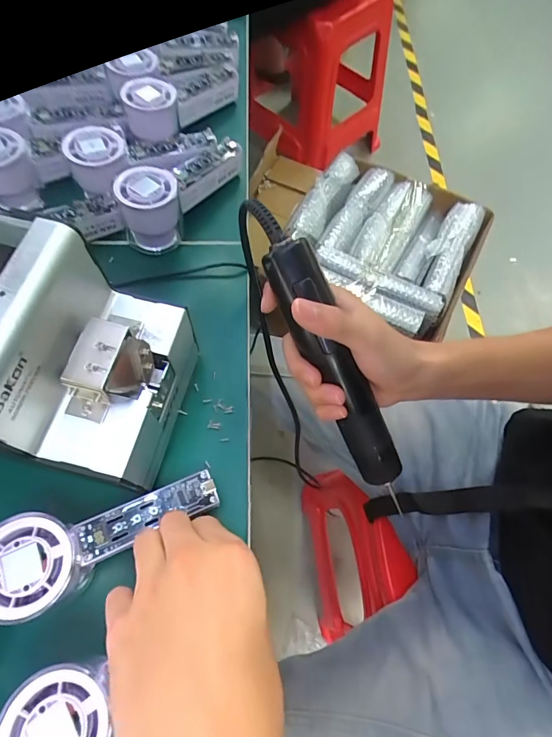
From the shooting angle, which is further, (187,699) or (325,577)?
(325,577)

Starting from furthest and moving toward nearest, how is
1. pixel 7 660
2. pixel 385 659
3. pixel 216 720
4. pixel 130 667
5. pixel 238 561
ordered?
1. pixel 385 659
2. pixel 7 660
3. pixel 238 561
4. pixel 130 667
5. pixel 216 720

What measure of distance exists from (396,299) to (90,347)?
2.140 feet

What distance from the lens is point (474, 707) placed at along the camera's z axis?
36.5 centimetres

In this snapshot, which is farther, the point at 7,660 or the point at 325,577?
the point at 325,577

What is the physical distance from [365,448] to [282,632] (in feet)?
2.535

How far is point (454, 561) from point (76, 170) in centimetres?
55.1

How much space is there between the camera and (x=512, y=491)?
1.281ft

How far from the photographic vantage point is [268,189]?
125.2 centimetres

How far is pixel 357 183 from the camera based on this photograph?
3.058 ft

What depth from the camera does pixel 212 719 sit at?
0.144m

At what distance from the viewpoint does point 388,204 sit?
0.904m

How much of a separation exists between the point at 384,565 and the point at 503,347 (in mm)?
356

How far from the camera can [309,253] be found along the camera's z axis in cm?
27.1

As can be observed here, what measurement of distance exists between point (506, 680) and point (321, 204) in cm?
81.9

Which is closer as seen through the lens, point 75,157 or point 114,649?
point 114,649

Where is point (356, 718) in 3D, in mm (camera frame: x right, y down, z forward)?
(78, 338, 391)

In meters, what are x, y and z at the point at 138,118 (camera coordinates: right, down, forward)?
(-0.141, -0.257, 0.416)

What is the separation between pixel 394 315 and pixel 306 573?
645 mm

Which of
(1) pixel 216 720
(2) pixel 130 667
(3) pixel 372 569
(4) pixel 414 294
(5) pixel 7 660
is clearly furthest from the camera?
(4) pixel 414 294

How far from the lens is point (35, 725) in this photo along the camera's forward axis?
208 mm

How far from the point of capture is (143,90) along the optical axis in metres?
0.417

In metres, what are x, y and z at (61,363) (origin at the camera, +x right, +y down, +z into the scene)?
(-0.137, -0.003, 0.259)
